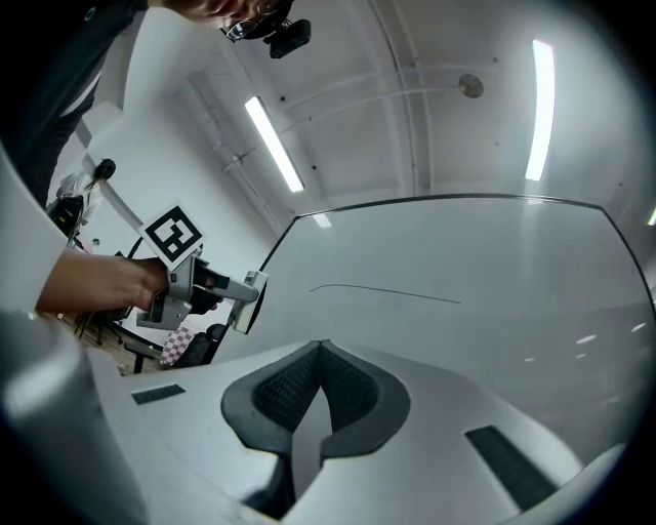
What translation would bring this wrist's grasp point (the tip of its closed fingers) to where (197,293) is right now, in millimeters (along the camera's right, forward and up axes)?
(-179, 74, 6)

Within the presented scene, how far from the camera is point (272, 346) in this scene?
313 mm

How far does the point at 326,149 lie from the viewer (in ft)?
6.121

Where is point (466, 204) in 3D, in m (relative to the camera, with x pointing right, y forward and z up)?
(0.378, 0.322, 0.154)

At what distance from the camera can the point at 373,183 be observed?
6.833 feet

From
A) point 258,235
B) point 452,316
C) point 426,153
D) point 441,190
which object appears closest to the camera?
point 452,316

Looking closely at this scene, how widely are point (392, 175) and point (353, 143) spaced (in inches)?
27.32

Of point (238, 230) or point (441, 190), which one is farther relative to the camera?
point (238, 230)

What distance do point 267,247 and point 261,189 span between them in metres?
1.230

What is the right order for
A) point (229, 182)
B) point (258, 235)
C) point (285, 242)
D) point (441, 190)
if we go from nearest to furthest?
point (285, 242) → point (441, 190) → point (229, 182) → point (258, 235)

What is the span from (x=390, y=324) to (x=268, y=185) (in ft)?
9.627

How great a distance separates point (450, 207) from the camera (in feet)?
1.121

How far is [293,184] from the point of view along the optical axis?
1.787 meters

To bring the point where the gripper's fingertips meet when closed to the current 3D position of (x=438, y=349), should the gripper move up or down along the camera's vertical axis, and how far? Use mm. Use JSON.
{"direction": "down", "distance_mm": 81}

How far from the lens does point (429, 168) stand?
1.572m

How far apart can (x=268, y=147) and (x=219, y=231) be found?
163.9cm

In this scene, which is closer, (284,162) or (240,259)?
(284,162)

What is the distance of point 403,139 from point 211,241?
309.2cm

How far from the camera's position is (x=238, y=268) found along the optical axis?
2688mm

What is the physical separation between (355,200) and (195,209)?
8.427 feet

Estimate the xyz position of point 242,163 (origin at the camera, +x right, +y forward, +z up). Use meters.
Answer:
(-1.262, 1.896, 1.448)

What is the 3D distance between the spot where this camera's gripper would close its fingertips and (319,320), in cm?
21.5

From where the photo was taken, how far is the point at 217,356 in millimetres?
356

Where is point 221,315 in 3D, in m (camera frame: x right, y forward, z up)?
(-1.896, 2.375, -0.970)

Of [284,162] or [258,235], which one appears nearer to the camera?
[284,162]

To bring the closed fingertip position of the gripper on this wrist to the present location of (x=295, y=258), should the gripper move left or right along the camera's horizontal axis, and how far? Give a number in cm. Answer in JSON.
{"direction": "left", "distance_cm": 9.1}

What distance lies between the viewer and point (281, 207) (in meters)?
2.885
